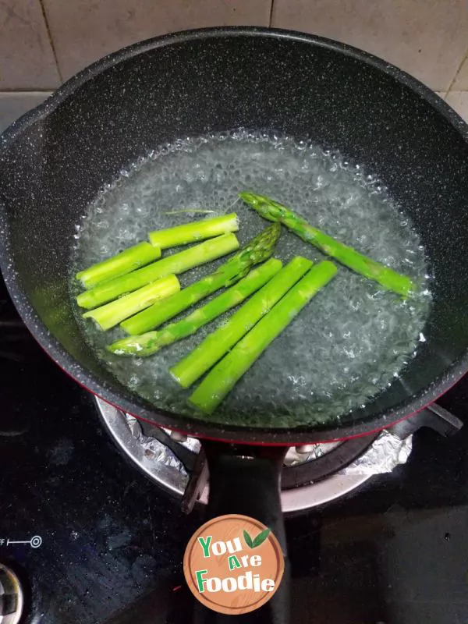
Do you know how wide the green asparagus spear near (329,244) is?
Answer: 11mm
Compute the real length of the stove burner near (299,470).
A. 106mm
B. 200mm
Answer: B.
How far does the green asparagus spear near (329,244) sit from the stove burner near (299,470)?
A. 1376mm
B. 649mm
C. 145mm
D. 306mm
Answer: C.
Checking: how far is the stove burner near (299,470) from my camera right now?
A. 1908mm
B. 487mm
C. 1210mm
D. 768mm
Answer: B.
